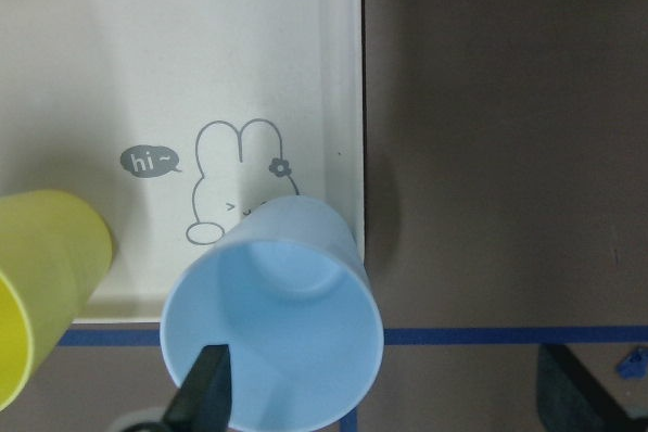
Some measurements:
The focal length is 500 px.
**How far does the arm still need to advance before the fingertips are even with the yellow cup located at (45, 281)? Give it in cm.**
Approximately 2.7 centimeters.

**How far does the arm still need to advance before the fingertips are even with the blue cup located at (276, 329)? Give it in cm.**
Approximately 7.1 centimeters.

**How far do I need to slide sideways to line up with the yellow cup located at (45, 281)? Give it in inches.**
Best guess: 5.0 inches left.

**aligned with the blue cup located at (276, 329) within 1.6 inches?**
no

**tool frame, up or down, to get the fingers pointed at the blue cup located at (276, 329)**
It's down.

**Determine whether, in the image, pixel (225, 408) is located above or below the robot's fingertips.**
Pixel (225, 408) appears below the robot's fingertips in the image.

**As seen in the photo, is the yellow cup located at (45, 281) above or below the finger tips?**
The yellow cup located at (45, 281) appears above the finger tips in the photo.

